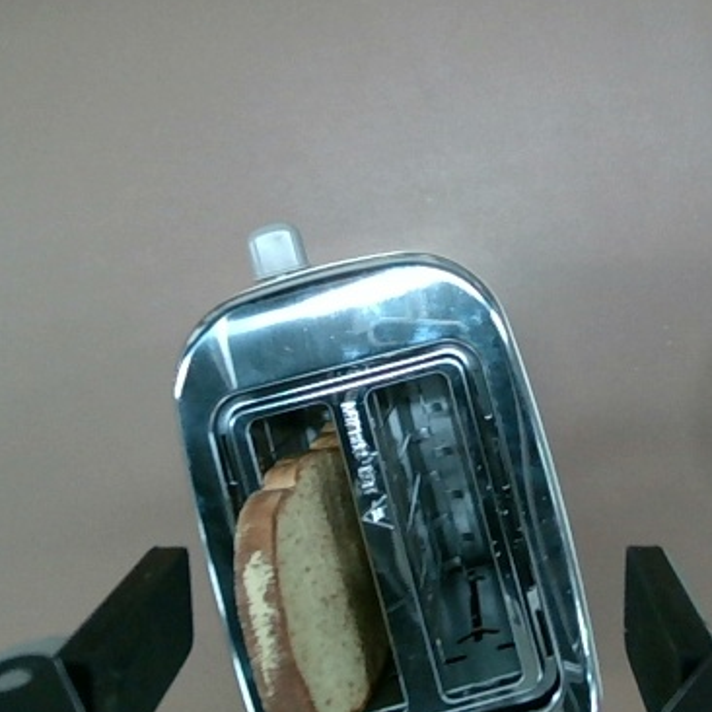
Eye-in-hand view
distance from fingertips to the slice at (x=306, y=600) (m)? 0.149 meters
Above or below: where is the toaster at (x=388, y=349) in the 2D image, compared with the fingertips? above
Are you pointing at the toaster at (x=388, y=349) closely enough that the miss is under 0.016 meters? no
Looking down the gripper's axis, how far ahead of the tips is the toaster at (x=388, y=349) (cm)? 15.8 centimeters
